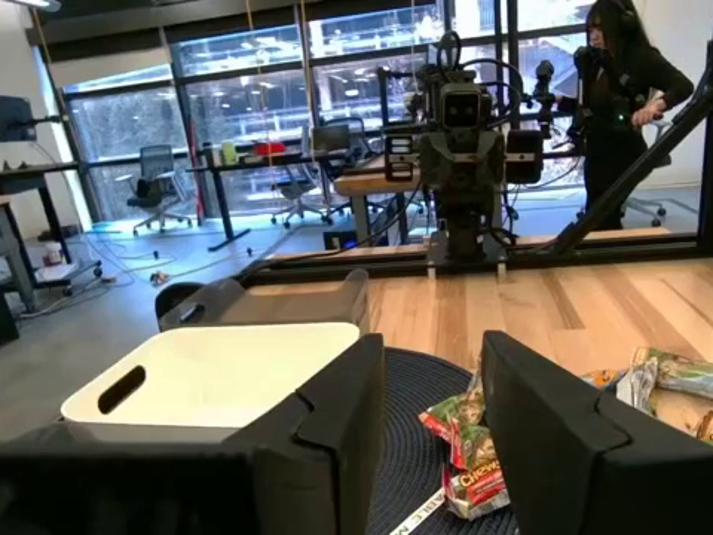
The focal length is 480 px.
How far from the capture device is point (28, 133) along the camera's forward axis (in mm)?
3751

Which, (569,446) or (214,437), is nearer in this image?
(569,446)

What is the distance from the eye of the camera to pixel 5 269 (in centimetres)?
359.8

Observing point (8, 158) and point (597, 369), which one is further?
point (8, 158)

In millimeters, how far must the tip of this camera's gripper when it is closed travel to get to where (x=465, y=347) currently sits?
428

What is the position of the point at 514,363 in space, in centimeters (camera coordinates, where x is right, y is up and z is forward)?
(2.9, -1.7, 8.5)

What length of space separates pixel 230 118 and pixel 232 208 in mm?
877

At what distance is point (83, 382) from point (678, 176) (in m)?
4.319

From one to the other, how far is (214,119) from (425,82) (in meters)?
4.632

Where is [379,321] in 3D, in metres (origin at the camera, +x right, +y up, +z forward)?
(0.030, -0.069, 0.616)

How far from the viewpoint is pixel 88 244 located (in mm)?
4917

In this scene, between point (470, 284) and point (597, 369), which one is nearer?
point (597, 369)

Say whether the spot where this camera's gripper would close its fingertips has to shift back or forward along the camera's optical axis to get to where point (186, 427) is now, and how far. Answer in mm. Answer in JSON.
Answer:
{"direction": "forward", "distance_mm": 193}

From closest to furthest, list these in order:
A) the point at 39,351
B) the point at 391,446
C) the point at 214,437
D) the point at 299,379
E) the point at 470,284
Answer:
the point at 214,437
the point at 391,446
the point at 299,379
the point at 470,284
the point at 39,351

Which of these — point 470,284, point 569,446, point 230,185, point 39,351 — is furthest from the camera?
point 230,185

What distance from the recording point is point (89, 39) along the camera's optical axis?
4882mm

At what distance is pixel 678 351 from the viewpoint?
1.465 ft

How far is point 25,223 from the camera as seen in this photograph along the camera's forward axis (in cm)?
394.8

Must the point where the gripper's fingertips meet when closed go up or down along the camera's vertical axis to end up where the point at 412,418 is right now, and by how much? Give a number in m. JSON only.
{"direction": "down", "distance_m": 0.109}

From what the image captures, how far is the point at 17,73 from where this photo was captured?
4544 mm

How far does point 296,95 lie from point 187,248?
173.8 centimetres

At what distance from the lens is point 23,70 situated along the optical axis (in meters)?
4.611

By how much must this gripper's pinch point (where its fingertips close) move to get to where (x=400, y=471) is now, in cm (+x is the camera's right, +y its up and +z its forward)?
(1.4, -13.0, 24.1)

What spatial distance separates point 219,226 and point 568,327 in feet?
15.834

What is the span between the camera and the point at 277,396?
1.472ft

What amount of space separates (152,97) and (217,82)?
0.717 meters

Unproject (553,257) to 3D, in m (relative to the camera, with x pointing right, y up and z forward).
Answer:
(0.303, 0.015, 0.720)
